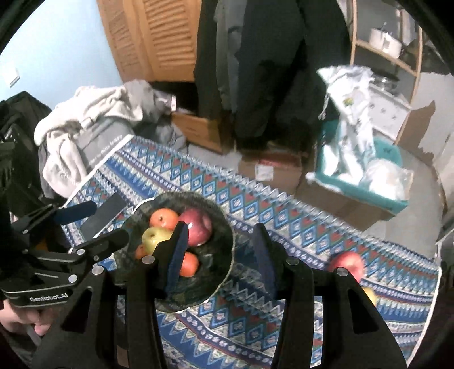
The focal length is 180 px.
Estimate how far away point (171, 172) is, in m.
0.445
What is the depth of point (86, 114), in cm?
42.6
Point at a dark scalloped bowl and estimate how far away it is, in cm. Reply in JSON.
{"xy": [215, 255], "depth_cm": 30.4}
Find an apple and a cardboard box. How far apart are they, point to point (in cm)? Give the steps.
Apple: at (197, 220), depth: about 29.9 cm
Cardboard box: at (278, 169), depth: about 68.5 cm
Offset in the image plane: about 30.2 cm
Depth offset = 68.5 - 29.9 = 38.6 cm
Total distance = sqrt(offset in the image plane^2 + depth offset^2) = sqrt(30.2^2 + 38.6^2) = 49.0 cm
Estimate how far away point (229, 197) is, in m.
0.378
